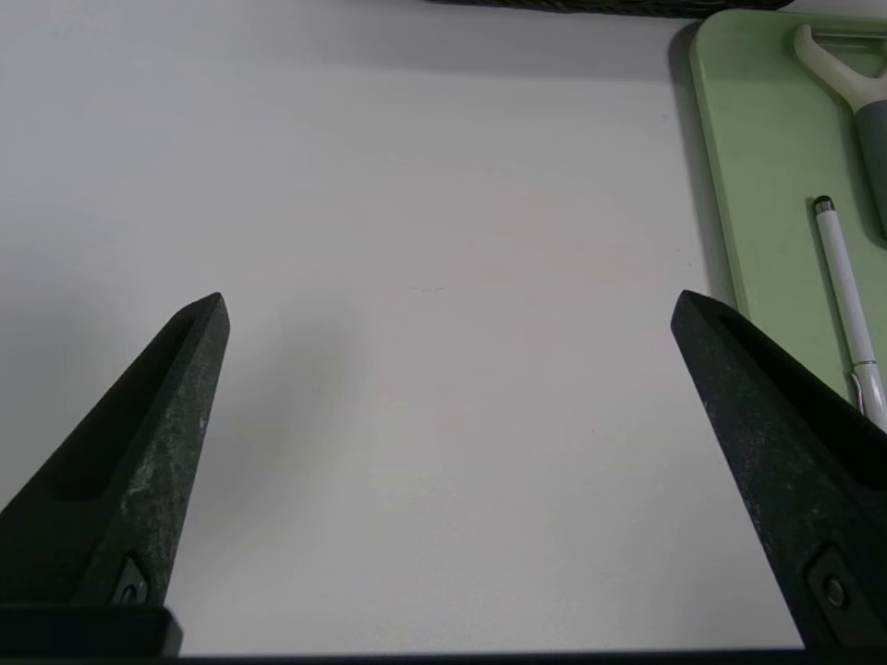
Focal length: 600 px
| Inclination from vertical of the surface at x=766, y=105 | 90 degrees |
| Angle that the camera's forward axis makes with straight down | 20 degrees |
